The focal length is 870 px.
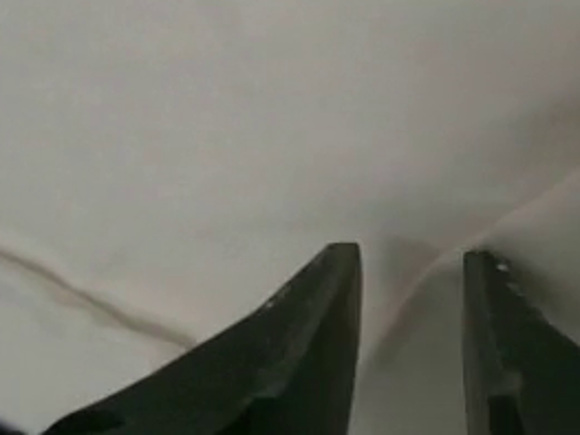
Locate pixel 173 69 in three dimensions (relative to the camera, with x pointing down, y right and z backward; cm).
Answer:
(-3.0, -2.3, -18.2)

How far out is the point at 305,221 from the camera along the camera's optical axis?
0.178 meters

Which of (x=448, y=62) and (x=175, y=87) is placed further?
(x=175, y=87)

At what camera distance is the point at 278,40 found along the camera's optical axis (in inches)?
6.62

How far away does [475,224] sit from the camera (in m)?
0.160

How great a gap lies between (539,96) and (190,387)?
0.281 ft

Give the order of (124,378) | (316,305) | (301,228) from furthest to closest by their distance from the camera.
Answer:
(124,378) → (301,228) → (316,305)

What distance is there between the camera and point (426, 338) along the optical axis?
0.173m

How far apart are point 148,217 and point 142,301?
0.021 m

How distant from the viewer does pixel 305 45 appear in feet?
0.544

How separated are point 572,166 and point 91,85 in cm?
10.4

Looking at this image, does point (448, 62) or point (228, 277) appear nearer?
point (448, 62)

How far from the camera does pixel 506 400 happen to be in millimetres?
92

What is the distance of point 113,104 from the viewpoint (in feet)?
0.629

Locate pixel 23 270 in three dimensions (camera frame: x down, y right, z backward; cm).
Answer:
(1.2, -6.2, -22.0)

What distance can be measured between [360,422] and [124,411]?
0.359 feet

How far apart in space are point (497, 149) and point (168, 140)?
71 mm

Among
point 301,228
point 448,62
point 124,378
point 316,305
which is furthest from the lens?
point 124,378

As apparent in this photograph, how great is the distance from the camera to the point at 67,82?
0.644ft

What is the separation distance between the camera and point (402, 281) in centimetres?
17.2

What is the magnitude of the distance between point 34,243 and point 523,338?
14.4cm

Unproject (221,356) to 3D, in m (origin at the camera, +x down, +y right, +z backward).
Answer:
(0.016, -0.007, -0.101)
